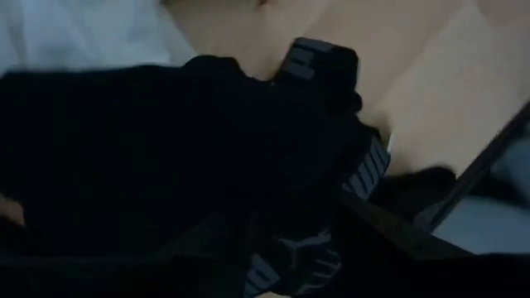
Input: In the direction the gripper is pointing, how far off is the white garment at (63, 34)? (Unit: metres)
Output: 0.040 metres
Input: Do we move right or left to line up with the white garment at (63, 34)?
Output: Left
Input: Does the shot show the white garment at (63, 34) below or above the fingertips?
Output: Above
